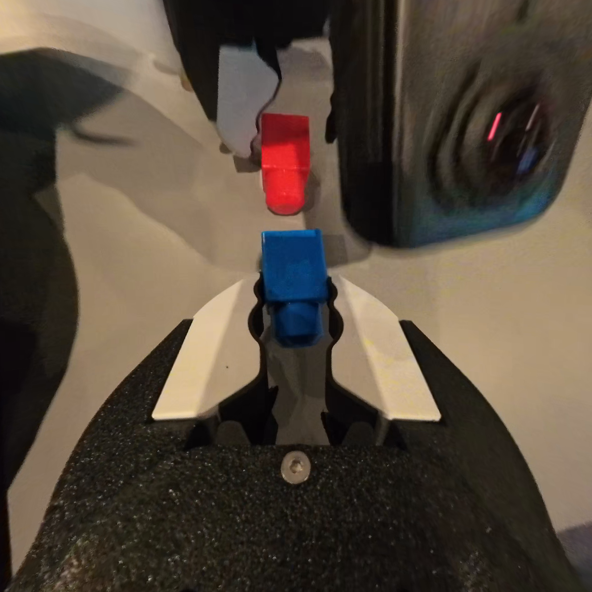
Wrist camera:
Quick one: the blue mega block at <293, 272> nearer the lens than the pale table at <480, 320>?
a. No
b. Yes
b. Yes
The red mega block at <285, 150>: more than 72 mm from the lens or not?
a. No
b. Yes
b. Yes
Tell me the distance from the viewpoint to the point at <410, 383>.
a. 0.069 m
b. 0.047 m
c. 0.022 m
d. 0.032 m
a. 0.069 m
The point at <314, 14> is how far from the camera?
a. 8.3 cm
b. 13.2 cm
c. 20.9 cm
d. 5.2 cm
a. 8.3 cm
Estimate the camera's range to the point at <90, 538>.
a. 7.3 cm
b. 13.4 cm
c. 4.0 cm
c. 4.0 cm
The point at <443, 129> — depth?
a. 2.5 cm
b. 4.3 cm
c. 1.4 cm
b. 4.3 cm
